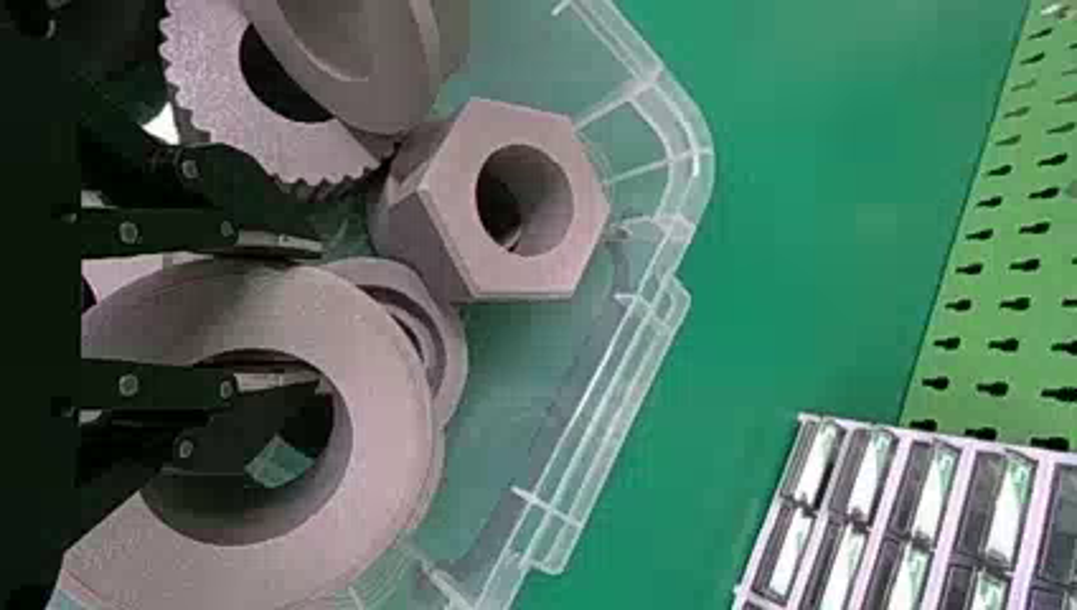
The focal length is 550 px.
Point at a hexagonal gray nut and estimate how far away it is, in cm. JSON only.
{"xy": [461, 222], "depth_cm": 22.9}
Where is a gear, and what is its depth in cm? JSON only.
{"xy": [245, 108], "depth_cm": 23.3}
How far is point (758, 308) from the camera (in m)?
0.480
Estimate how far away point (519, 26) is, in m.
0.244
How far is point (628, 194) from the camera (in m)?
0.280
